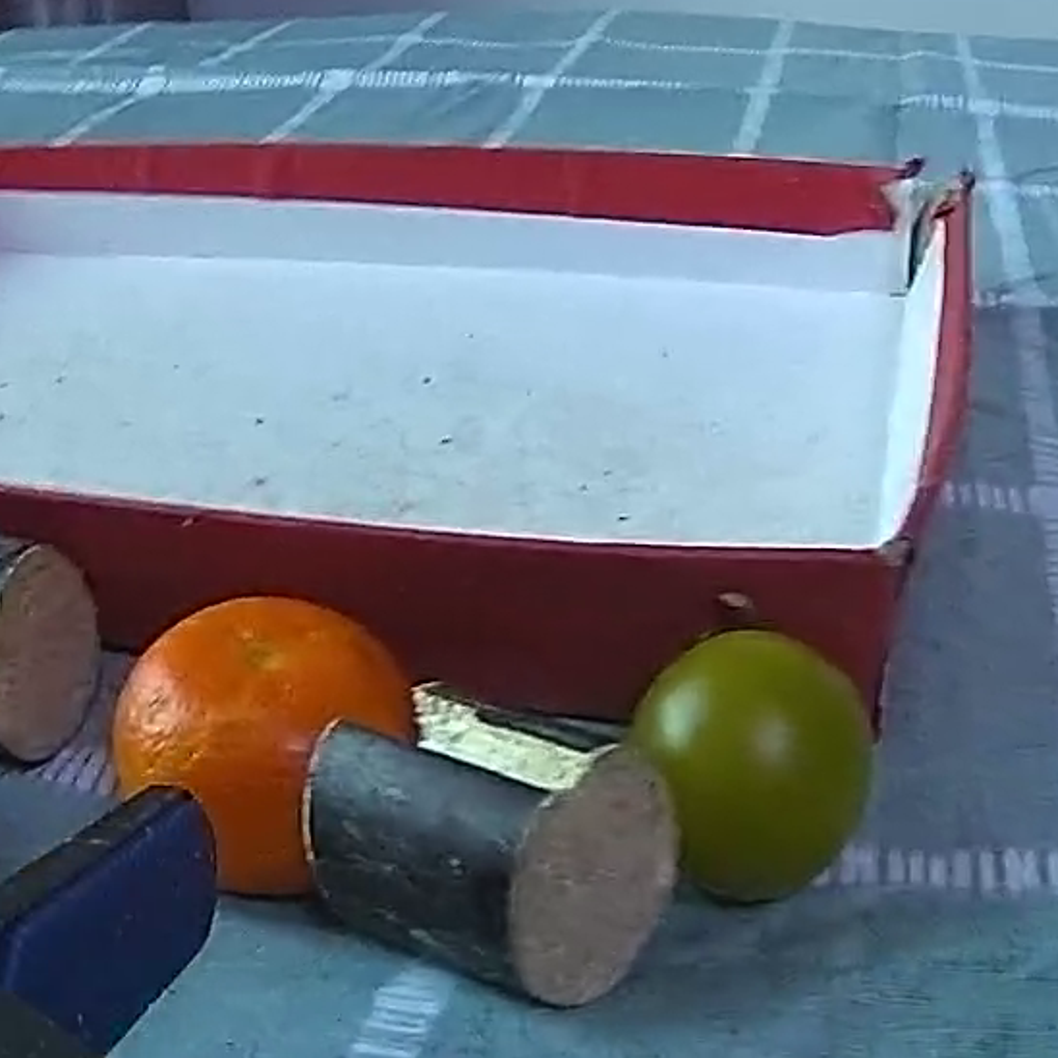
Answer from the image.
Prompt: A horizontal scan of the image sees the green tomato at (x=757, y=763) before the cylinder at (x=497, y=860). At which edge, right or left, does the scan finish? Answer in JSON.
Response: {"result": "left"}

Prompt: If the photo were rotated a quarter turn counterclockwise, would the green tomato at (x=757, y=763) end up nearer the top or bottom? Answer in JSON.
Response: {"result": "top"}

